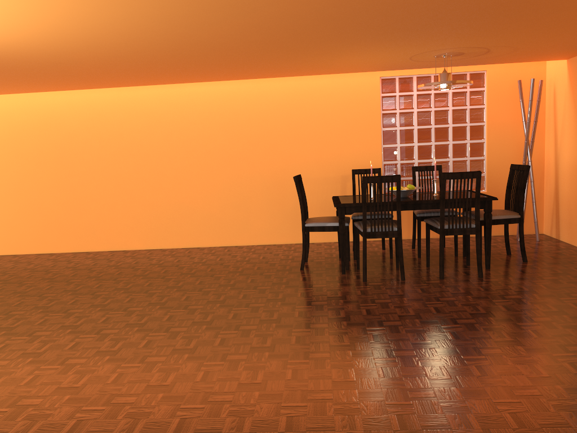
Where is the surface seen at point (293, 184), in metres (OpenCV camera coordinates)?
(0.05, -0.34, 5.38)

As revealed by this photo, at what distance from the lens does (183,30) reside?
279cm

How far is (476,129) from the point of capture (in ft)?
17.1

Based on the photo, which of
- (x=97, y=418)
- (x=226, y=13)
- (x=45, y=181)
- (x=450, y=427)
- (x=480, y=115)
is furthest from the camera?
(x=45, y=181)

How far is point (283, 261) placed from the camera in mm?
4633

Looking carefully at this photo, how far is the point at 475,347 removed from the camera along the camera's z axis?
8.19ft

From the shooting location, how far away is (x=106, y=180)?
5491 mm

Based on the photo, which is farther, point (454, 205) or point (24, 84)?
point (24, 84)

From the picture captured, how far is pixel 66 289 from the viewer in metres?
4.03

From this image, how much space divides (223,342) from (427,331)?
3.68 ft

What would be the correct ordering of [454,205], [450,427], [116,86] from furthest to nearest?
[116,86]
[454,205]
[450,427]

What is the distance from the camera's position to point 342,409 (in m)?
1.98

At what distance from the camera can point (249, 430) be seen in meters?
1.86

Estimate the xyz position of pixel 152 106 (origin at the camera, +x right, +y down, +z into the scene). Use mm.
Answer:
(-1451, -1180, 5351)

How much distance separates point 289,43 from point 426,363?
84.4 inches

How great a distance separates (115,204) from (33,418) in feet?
12.2

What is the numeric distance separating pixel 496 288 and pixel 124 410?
100 inches

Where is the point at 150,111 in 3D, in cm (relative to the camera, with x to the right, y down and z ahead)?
(-148, -113, 536)

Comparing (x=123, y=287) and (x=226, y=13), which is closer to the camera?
(x=226, y=13)

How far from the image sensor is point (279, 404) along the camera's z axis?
2042 mm

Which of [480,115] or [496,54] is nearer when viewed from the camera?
[496,54]

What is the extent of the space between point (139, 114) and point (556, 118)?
4.26 metres

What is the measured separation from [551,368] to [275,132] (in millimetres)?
3697
